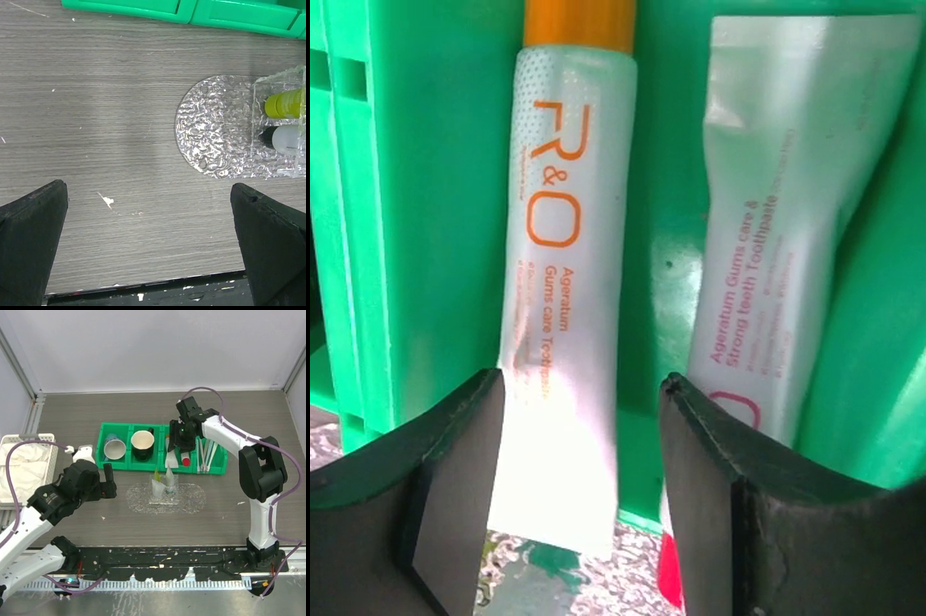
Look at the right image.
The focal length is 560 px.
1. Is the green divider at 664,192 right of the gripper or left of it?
right
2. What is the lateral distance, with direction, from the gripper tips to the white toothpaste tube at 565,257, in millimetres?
3 left
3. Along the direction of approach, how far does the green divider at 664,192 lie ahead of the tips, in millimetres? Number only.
47
